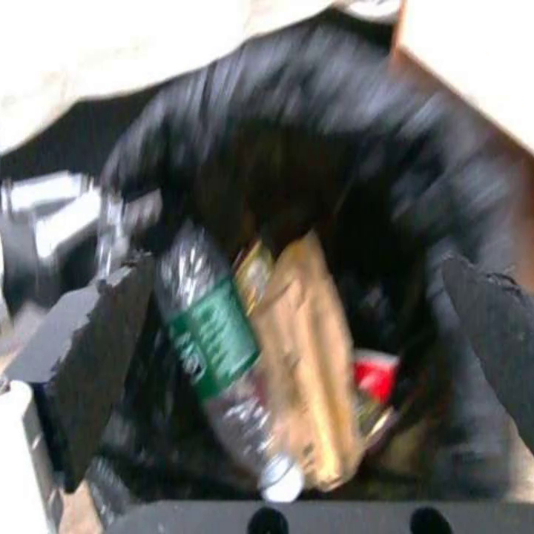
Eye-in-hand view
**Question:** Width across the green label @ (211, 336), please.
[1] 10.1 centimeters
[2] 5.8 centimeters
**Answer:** [2]

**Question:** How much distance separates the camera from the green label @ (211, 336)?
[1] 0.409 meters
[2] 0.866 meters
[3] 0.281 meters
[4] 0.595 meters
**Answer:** [3]

